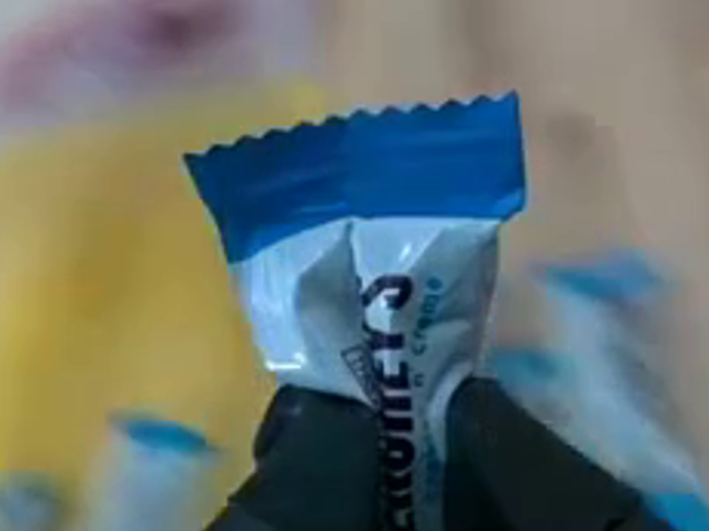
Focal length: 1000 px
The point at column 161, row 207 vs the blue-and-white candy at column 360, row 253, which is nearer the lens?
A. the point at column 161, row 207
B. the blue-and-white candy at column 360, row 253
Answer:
B. the blue-and-white candy at column 360, row 253
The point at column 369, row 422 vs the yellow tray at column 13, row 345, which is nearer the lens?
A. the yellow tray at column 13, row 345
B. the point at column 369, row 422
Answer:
B. the point at column 369, row 422
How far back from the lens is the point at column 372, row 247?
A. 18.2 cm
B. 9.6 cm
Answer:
B. 9.6 cm
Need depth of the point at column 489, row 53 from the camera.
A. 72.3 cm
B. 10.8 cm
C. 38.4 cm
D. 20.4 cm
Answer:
C. 38.4 cm
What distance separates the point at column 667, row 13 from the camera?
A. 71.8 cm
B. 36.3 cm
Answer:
B. 36.3 cm
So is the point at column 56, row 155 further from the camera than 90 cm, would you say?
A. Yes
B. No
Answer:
B. No
